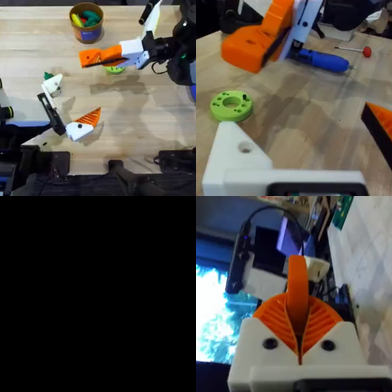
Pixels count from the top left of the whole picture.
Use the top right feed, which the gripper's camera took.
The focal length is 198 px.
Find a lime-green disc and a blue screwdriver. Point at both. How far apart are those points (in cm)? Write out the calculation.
Lime-green disc: at (230, 105), depth: about 44.0 cm
Blue screwdriver: at (324, 60), depth: about 57.0 cm
Offset across the image: about 27.4 cm
Depth offset = 57.0 - 44.0 = 13.0 cm
Distance = sqrt(offset across the image^2 + depth offset^2) = sqrt(27.4^2 + 13.0^2) = 30.3 cm
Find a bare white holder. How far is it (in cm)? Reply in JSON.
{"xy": [237, 158], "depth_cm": 12.6}
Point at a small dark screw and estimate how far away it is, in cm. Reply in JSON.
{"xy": [244, 97], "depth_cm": 42.4}
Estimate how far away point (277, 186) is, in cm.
10.0
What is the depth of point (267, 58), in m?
0.190
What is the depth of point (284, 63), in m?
0.613
